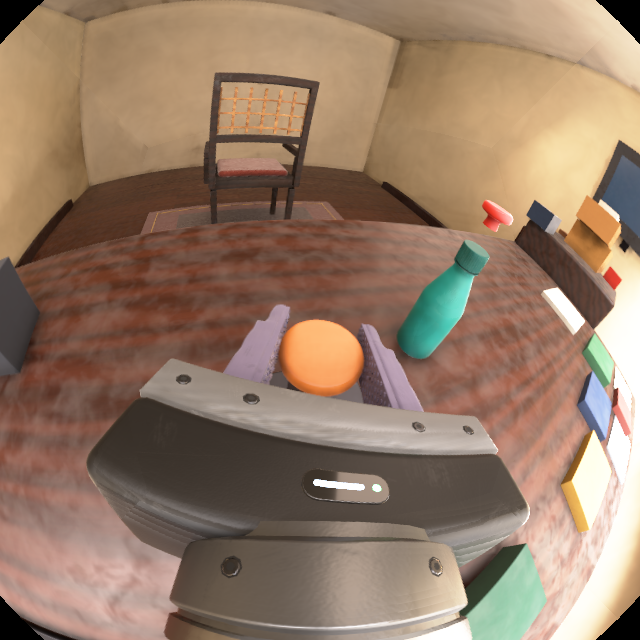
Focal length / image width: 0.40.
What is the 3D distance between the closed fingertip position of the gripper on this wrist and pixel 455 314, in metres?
0.178

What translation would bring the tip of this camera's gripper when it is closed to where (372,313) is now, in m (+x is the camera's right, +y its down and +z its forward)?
(0.078, -0.017, 0.195)

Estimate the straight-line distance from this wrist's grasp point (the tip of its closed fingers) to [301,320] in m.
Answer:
0.160

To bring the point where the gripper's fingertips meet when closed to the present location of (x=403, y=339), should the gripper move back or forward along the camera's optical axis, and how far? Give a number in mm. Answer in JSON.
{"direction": "forward", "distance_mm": 147}

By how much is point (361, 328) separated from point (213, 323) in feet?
0.701

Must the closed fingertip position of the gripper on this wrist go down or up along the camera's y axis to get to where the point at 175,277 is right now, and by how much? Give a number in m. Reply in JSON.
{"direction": "up", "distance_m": 0.074}

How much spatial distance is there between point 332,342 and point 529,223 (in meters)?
1.255

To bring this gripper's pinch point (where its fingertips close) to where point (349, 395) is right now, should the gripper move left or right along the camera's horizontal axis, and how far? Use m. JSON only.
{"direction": "right", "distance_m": 0.027}

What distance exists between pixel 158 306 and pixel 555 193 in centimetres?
284.4

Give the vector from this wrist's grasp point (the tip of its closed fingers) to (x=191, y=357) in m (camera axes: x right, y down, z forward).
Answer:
(-0.153, 0.037, 0.086)

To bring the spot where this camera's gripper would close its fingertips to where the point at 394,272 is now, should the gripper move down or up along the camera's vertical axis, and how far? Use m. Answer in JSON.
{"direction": "up", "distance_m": 0.099}

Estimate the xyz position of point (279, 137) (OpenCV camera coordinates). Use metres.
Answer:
(-0.244, -1.098, 1.246)

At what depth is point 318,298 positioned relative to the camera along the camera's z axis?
37.9 centimetres

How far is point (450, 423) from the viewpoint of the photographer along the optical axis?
0.073 m

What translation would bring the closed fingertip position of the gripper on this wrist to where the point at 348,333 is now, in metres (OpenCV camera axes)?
(0.016, 0.001, -0.026)

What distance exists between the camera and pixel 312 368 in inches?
5.42

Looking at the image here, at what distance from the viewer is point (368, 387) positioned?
0.425 feet

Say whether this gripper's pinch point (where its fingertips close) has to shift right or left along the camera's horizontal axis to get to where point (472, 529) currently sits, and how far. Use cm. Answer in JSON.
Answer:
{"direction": "right", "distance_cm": 3.2}

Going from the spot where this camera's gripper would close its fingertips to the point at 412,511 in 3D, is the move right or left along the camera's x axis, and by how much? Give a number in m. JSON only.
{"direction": "right", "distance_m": 0.018}

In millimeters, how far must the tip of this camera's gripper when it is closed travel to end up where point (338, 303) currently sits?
199
